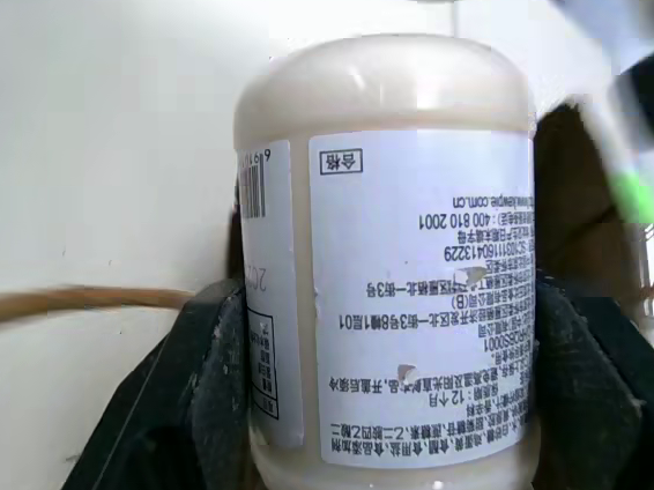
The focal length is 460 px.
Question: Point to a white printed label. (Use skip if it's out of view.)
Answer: column 417, row 301

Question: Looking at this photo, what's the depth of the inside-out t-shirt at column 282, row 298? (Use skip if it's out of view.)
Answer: skip

